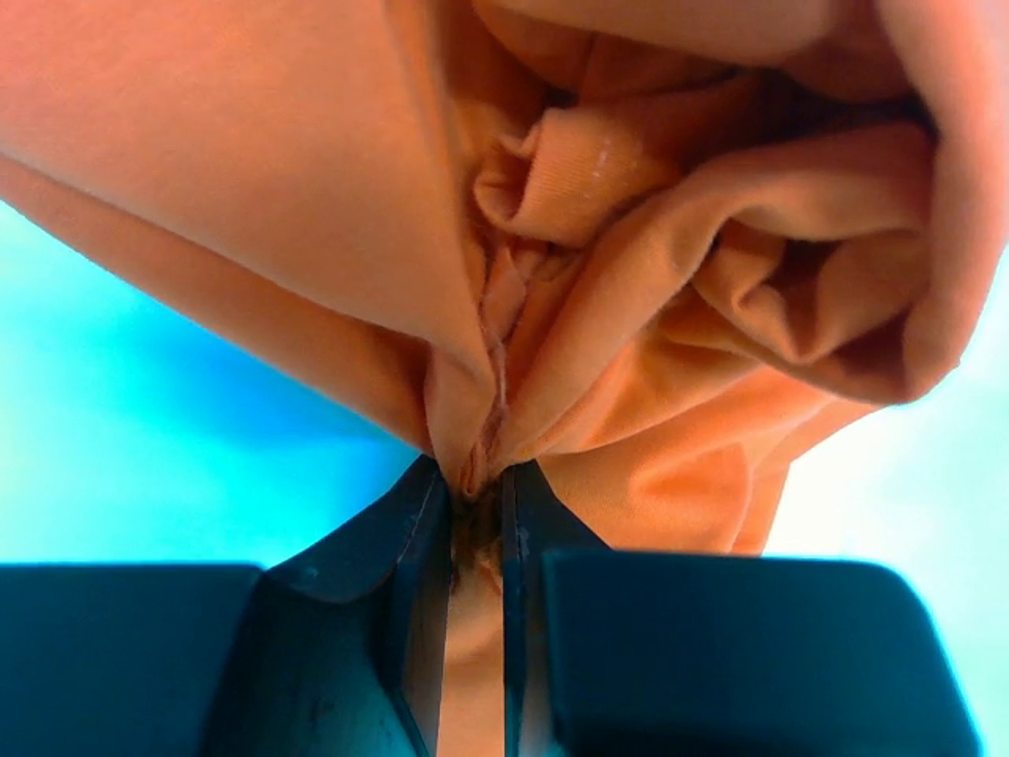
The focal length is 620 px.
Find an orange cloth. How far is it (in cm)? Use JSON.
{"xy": [647, 283], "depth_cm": 11.2}
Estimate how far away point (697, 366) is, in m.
0.14
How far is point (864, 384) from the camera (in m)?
0.12
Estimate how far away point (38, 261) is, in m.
0.10
